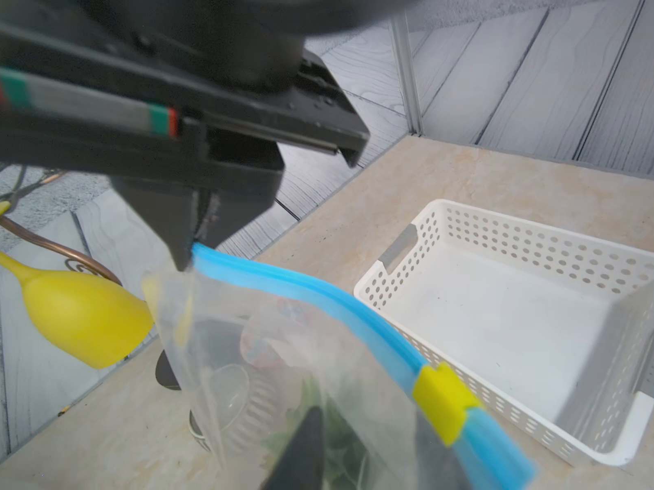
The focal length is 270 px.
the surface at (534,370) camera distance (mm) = 282
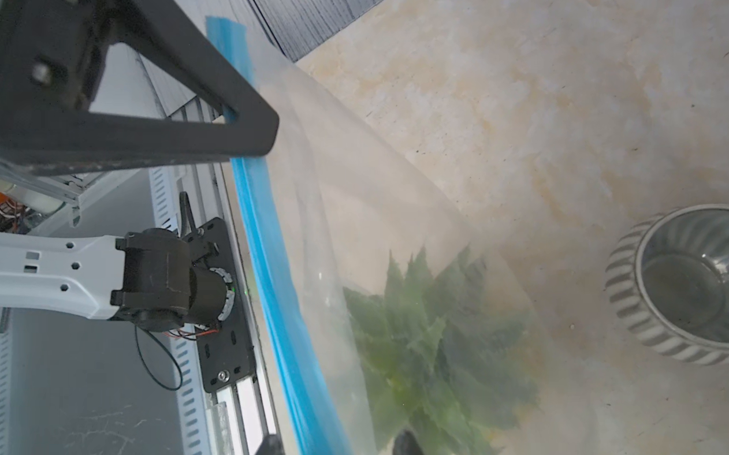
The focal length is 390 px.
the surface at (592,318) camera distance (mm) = 339
